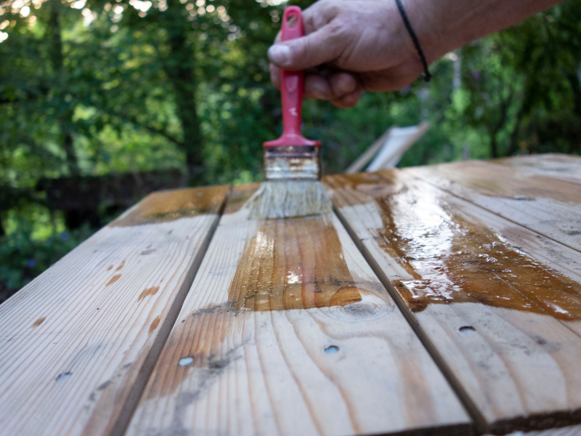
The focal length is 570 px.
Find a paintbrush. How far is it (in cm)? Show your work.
Location: (290, 151)
Opposite edges: (289, 216), (293, 6)
Apparent size = sqrt((293 - 289)^2 + (216 - 6)^2) = 210 px
Physical size: about 18.6 cm
Depth = focal length * physical size / apparent size = 570 * 18.6 / 210 = 50.5 cm
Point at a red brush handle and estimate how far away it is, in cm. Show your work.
Location: (292, 87)
Opposite edges: (292, 6), (292, 144)
Apparent size = 144 - 6 = 138 px
Physical size: about 13.2 cm
Depth = focal length * physical size / apparent size = 570 * 13.2 / 138 = 54.5 cm
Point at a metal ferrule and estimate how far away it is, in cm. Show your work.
Location: (293, 163)
Opposite edges: (264, 163), (320, 162)
Apparent size = sqrt((320 - 264)^2 + (163 - 162)^2) = 56 px
Physical size: about 5.0 cm
Depth = focal length * physical size / apparent size = 570 * 5.0 / 56 = 50.9 cm
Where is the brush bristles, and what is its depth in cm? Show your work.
Location: (289, 200)
Opposite edges: (244, 205), (329, 197)
Apparent size = sqrt((329 - 244)^2 + (205 - 197)^2) = 85 px
Physical size: about 7.0 cm
Depth = focal length * physical size / apparent size = 570 * 7.0 / 85 = 46.9 cm
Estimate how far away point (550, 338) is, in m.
0.270
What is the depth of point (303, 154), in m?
0.508
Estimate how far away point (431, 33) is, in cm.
52.0
